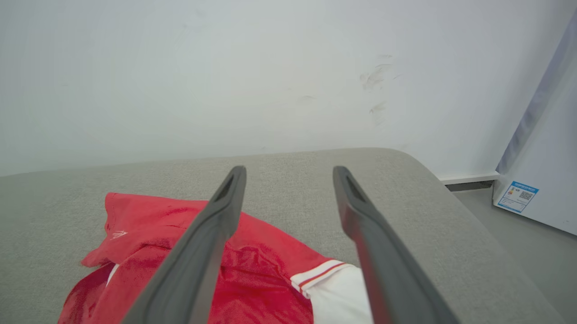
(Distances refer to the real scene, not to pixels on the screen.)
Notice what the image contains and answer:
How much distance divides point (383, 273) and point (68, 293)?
35.6cm

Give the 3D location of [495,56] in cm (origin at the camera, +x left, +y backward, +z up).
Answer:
(-58.1, -58.3, 28.9)

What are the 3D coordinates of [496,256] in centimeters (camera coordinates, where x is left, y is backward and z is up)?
(-26.9, -26.8, -12.5)

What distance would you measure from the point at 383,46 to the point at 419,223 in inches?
18.05

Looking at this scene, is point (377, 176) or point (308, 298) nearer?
point (308, 298)

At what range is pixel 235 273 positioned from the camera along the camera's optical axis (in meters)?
0.226

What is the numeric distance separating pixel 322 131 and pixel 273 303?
52.7cm

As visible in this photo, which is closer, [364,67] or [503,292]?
[503,292]

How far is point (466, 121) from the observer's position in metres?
0.688

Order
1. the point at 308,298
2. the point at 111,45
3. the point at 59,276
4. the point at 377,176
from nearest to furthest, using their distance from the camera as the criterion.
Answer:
the point at 308,298
the point at 59,276
the point at 377,176
the point at 111,45

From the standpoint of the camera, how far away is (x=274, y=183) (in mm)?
392

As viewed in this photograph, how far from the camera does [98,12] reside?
1.588ft

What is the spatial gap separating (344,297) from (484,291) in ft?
0.545

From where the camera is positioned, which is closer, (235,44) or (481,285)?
(481,285)

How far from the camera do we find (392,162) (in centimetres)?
45.2

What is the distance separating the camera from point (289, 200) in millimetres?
351

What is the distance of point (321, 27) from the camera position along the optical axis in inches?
20.76

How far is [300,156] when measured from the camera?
0.483 meters

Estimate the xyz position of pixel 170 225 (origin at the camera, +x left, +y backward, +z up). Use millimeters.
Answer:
(124, -230, -69)

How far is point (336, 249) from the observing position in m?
0.281

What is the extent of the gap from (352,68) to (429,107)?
280mm

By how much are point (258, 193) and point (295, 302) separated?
18.3cm

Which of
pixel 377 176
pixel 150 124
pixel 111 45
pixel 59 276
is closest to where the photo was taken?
pixel 59 276
